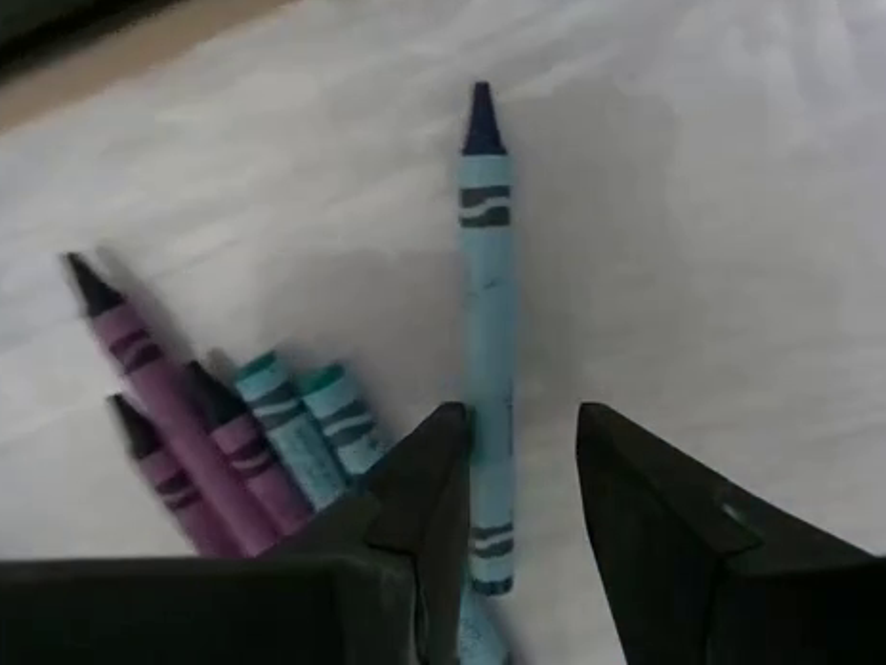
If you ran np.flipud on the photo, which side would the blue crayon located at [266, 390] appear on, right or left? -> left
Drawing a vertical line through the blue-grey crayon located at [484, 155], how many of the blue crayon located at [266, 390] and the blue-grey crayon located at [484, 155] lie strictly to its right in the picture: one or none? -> none
